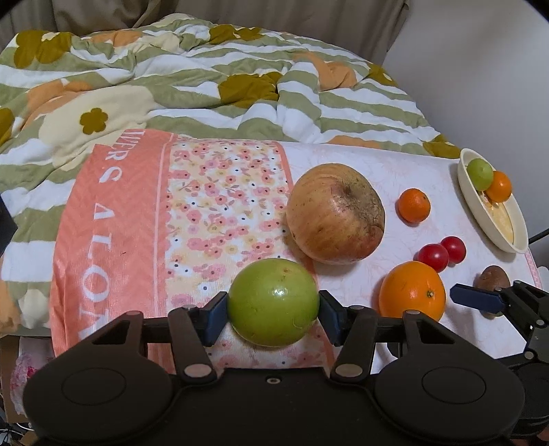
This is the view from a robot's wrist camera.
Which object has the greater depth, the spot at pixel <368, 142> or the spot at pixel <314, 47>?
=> the spot at pixel <314, 47>
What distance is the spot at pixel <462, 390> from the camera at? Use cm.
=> approximately 4.3 centimetres
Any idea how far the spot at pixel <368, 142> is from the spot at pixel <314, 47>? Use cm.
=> approximately 68.3 centimetres
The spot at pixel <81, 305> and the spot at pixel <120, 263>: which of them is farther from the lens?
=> the spot at pixel <120, 263>
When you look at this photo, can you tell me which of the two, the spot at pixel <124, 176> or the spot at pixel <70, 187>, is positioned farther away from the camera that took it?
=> the spot at pixel <70, 187>
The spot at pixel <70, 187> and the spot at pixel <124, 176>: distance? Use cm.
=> approximately 32.2 centimetres
